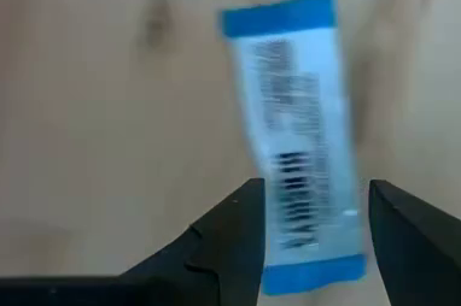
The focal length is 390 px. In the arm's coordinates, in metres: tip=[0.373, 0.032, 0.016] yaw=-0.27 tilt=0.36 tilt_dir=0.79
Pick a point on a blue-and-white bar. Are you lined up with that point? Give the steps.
Blue-and-white bar: pixel (298, 136)
Going straight down, the gripper lands at: (311, 189)
Error right in the picture: about -0.004 m
Error up in the picture: about 0.017 m
Picture right, in the arm's axes = (cos(yaw), sin(yaw)) = (cos(-0.27), sin(-0.27)) = (0.964, -0.267)
Picture up, in the arm's axes = (-sin(yaw), cos(yaw)) = (0.267, 0.964)
Move = error right * picture right + error up * picture up = -0.004 * (0.964, -0.267) + 0.017 * (0.267, 0.964) = (0.001, 0.017) m
Target = tip + move = (0.373, 0.032) + (0.001, 0.017) = (0.374, 0.049) m
Distance to move = sqrt(0.001^2 + 0.017^2) = 0.017 m
Lined up (within 0.02 m)? 0.017 < 0.02, so yes
